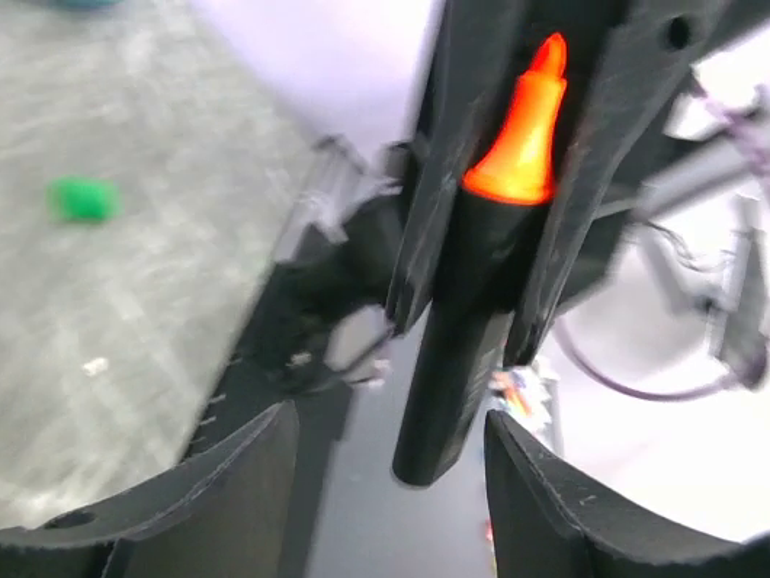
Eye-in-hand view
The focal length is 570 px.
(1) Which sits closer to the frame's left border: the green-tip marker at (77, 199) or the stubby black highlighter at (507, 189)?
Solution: the green-tip marker
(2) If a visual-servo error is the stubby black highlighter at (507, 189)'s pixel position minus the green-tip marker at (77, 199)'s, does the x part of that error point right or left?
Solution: right
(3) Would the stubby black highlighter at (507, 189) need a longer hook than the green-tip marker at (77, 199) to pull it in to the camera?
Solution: no
